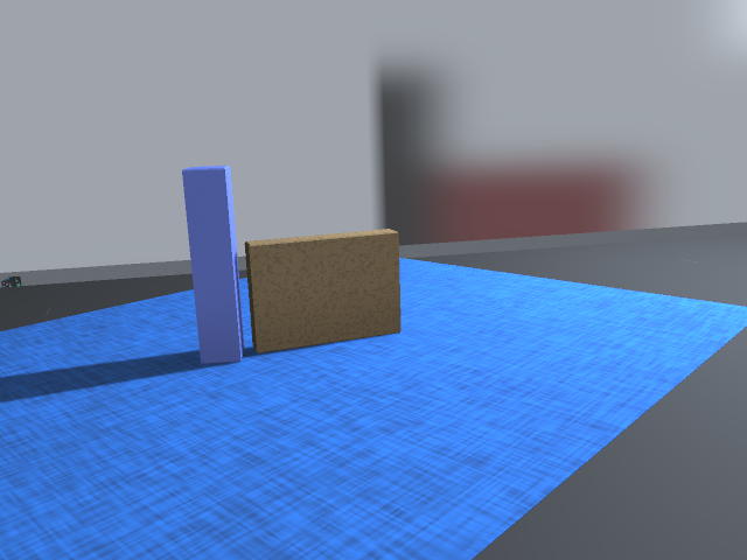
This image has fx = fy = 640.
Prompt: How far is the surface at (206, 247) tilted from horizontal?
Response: 90°

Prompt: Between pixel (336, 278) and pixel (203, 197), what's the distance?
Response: 8.6 centimeters

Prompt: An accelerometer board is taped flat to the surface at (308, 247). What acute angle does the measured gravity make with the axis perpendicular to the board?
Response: 90°

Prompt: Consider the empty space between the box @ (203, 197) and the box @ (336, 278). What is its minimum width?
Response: 0.5 centimeters

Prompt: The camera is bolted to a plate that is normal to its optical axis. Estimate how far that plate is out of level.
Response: 77°

